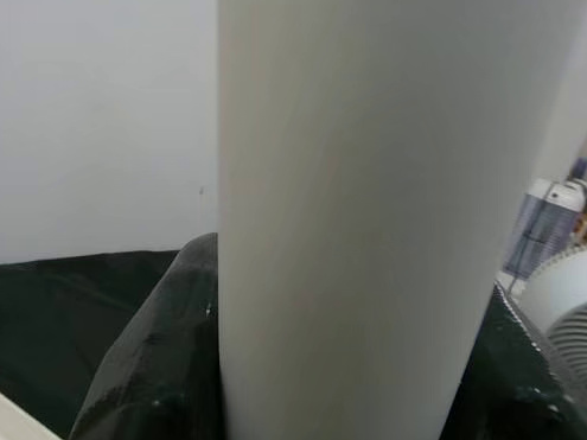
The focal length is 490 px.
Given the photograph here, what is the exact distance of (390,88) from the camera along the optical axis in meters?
0.054

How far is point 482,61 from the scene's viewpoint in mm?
53

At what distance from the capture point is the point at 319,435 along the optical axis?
0.059 m

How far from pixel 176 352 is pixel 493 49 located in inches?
1.97

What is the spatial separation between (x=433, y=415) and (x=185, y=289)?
0.117ft

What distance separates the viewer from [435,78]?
0.053 metres

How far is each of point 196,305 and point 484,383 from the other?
3.7cm

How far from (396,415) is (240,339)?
21 millimetres

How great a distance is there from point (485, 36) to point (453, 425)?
4.7 cm

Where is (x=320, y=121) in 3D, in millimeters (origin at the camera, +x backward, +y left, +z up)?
(-56, -3, 11)

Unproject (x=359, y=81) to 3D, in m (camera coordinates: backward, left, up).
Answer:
(-0.053, -0.007, 0.015)

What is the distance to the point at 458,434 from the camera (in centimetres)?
6.2

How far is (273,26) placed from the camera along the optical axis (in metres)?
0.053

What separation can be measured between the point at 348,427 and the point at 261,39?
0.152ft

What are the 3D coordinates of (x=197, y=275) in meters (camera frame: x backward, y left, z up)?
(-0.070, 0.014, -0.008)

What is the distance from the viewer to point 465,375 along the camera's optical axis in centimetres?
6.2

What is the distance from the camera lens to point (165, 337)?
0.059 metres

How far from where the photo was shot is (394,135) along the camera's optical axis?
0.056 metres
